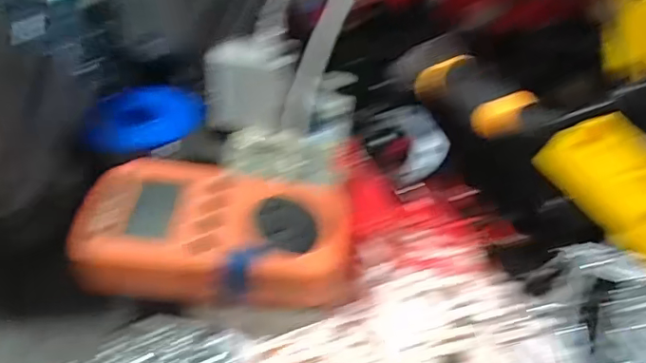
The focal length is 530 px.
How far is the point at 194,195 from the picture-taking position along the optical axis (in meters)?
0.289

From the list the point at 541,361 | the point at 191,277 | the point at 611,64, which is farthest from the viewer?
the point at 611,64

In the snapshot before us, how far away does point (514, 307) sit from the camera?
317mm

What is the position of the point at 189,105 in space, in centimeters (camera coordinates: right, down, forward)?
(-9.4, -5.4, 37.1)

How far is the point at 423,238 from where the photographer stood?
0.334 m

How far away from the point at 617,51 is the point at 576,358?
285mm

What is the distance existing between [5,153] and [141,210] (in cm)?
8.6

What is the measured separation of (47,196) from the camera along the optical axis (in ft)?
1.063

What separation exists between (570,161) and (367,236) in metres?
0.144

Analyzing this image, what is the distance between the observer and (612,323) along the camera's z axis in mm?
308

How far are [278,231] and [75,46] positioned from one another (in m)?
0.174

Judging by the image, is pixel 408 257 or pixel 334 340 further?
pixel 408 257

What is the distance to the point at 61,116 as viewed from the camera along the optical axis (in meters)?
0.320

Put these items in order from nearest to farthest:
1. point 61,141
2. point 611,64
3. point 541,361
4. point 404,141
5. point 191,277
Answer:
point 191,277 < point 541,361 < point 61,141 < point 404,141 < point 611,64

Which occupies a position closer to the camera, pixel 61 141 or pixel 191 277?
pixel 191 277

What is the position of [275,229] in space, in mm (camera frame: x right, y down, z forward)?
(-25, 25, 272)

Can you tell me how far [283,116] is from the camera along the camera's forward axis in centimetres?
40.1

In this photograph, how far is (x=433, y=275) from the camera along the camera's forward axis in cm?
32.0

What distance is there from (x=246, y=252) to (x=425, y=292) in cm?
11.5

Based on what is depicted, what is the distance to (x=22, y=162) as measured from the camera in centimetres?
30.3

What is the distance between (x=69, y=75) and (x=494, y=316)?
289 mm

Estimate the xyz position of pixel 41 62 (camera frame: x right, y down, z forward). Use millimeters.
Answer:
(-160, -68, 299)

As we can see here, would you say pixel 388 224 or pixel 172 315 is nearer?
pixel 172 315
